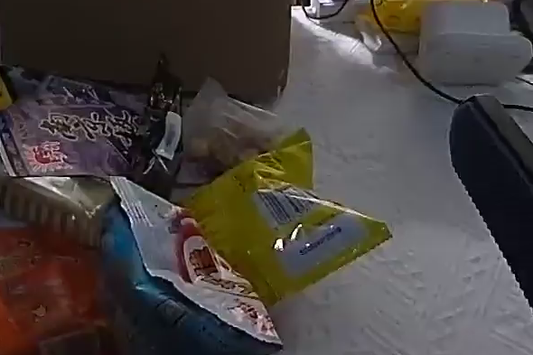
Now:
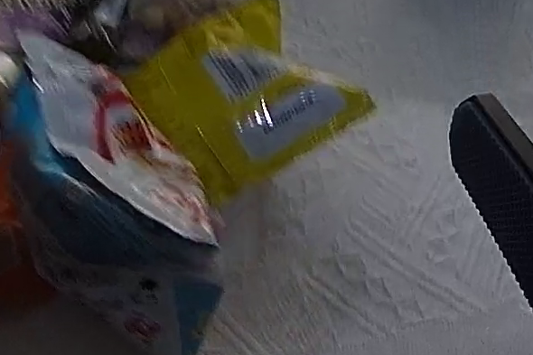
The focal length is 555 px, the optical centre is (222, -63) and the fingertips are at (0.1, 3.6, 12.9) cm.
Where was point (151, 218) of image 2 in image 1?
[235, 328]
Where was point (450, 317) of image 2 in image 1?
out of view
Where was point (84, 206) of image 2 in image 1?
[179, 318]
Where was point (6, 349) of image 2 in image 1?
out of view
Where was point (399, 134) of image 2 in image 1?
[407, 250]
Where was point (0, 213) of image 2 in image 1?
[83, 314]
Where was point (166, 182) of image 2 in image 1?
[237, 299]
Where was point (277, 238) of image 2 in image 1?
[307, 338]
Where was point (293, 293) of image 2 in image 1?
out of view
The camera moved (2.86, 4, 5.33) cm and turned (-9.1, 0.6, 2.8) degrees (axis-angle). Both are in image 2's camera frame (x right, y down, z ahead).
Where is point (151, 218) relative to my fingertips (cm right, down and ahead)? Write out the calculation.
In image 1: (235, 328)
Lens distortion: too large to triangulate
Estimated depth ≈ 13.9 cm
Right of the camera ≈ -2.0 cm
Down from the camera ≈ 7.8 cm
From the fingertips = (right, down, depth) - fingertips = (-2.0, 7.8, 13.9) - (0.1, 3.6, 12.9) = (-2.1, 4.2, 1.0) cm
Would closing now pinch that exact spot? no
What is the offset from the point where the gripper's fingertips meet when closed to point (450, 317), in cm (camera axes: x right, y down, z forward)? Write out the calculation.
In image 1: out of view, so can't triangulate
Estimated depth ≈ 17.8 cm
Right of the camera ≈ 9.6 cm
Down from the camera ≈ 16.0 cm
From the fingertips = (right, down, depth) - fingertips = (9.6, 16.0, 17.8) - (0.1, 3.6, 12.9) = (9.5, 12.4, 4.9) cm
Would closing now pinch that exact spot? no
